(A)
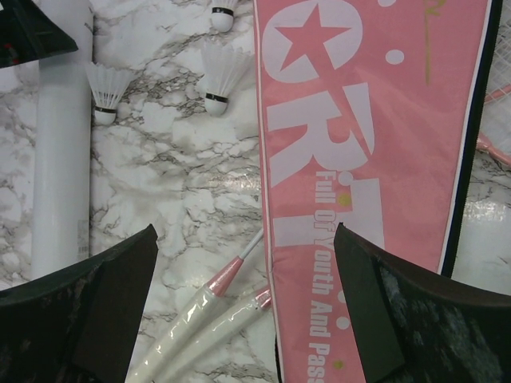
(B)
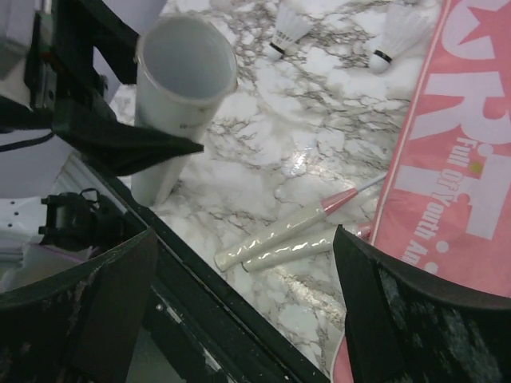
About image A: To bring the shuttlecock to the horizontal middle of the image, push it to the right.
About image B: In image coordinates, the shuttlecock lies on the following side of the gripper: right.
